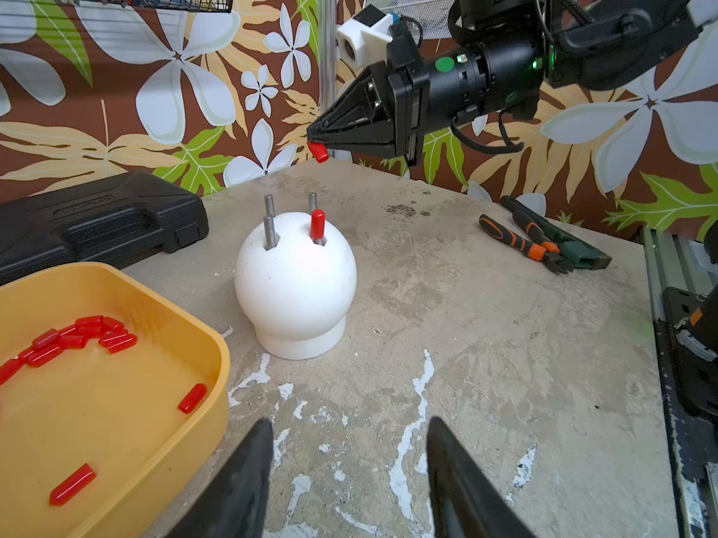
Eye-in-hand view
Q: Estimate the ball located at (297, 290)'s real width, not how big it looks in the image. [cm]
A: ~11 centimetres.
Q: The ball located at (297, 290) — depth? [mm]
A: ~254 millimetres.
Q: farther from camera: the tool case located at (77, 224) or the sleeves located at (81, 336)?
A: The tool case.
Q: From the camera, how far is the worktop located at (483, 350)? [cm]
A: ~32 centimetres.
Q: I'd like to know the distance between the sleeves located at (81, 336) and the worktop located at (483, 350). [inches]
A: ~16 inches.
